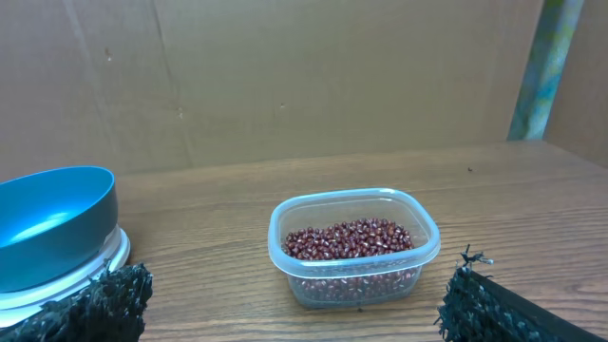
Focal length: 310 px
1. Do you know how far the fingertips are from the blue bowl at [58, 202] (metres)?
0.429m
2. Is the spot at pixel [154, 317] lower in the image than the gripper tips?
yes
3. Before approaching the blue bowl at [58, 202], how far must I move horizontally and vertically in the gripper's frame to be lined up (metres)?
left 0.312m / down 0.130m
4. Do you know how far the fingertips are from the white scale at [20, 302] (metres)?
0.339m
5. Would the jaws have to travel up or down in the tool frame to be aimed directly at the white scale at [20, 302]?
down
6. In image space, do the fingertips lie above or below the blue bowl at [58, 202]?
below
